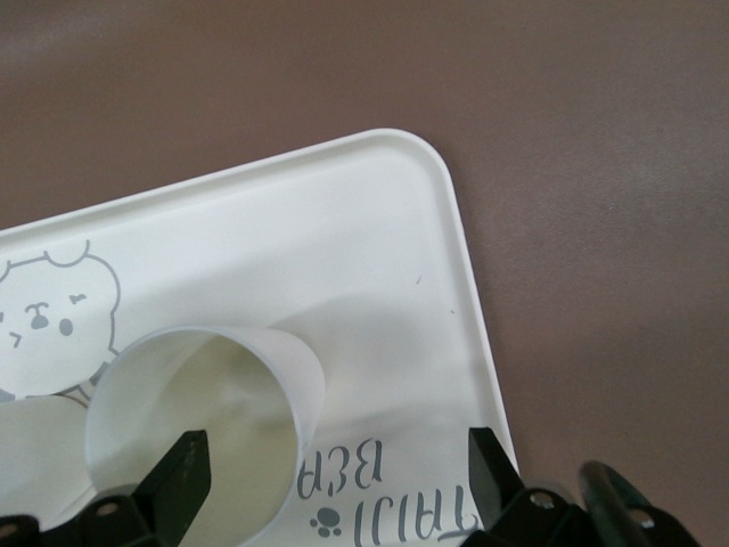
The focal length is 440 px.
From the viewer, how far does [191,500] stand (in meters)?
0.134

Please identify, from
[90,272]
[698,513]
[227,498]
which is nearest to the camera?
[227,498]

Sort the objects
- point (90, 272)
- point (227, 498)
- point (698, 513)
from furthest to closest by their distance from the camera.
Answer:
point (90, 272) → point (698, 513) → point (227, 498)

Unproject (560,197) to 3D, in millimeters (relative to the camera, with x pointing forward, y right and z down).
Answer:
(214, 94, -38)

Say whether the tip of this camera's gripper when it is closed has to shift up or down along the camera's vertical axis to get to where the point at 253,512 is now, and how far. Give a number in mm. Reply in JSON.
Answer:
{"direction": "down", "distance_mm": 26}

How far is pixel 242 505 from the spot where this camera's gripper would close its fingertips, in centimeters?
4.6

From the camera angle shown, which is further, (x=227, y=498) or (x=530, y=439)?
(x=530, y=439)

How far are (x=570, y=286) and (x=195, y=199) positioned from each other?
196mm

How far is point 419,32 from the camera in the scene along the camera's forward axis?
223 mm

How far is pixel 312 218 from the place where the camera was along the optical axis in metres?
0.226

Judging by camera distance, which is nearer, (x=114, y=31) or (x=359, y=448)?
(x=359, y=448)

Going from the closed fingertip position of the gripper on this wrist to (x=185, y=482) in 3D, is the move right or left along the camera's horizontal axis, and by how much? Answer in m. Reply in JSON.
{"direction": "left", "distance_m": 0.043}

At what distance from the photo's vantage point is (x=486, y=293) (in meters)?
0.217

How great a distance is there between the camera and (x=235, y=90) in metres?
0.234

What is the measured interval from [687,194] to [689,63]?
2.46 inches

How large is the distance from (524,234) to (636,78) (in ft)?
0.301

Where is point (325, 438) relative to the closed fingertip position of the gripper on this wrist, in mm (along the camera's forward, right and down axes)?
(60, -11, 23)

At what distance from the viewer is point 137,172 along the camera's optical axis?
240 millimetres

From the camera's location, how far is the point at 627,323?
0.209 meters

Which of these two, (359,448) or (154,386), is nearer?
(154,386)

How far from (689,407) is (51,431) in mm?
304

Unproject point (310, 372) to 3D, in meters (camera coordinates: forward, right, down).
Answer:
(0.205, -0.026, 0.045)

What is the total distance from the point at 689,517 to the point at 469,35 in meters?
0.254

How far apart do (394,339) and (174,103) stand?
0.173 m

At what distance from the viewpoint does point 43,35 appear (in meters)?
0.247

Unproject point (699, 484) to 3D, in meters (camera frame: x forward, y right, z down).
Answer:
(0.204, 0.155, 0.098)

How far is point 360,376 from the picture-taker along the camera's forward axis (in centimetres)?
22.2
